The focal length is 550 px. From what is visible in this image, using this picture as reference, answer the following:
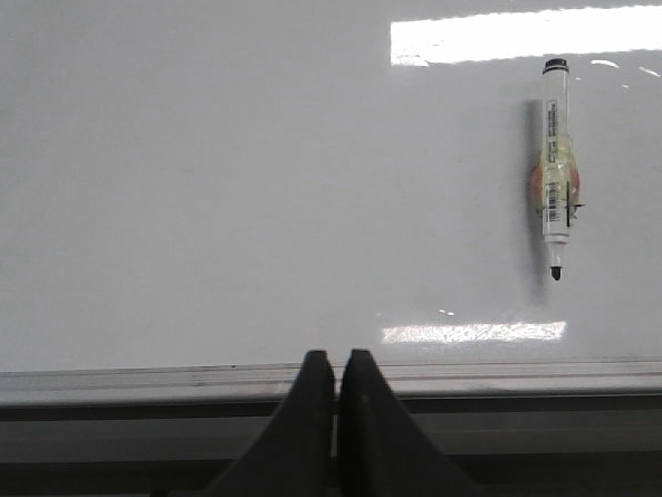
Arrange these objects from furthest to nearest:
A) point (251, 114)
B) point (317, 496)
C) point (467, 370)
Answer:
point (251, 114), point (467, 370), point (317, 496)

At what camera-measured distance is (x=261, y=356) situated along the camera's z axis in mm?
328

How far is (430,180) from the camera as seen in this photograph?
350 mm

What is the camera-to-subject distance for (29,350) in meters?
0.330

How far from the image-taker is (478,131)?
0.357 m

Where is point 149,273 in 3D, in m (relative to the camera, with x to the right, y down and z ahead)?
(-0.111, 0.015, 0.339)

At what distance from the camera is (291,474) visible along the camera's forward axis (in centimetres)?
7.2

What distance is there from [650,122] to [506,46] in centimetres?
10.5

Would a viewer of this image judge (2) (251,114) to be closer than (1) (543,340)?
No

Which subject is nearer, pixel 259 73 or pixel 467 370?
pixel 467 370

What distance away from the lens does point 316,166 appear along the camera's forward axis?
35.3 centimetres

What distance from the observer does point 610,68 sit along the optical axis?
0.365 meters

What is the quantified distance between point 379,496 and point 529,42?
369 millimetres

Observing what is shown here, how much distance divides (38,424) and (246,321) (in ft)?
0.431

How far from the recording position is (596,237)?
1.115ft

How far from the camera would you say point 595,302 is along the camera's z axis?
331 mm

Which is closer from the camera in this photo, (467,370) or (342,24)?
(467,370)

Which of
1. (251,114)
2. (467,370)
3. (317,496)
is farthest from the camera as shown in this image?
(251,114)

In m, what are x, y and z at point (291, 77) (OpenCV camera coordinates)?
(-0.026, -0.115, 0.368)

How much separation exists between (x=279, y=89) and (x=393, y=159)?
0.295 feet

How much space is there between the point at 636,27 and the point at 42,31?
40.5 cm

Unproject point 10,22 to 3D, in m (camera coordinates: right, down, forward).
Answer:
(-0.221, -0.156, 0.382)

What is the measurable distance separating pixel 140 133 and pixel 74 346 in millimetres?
139
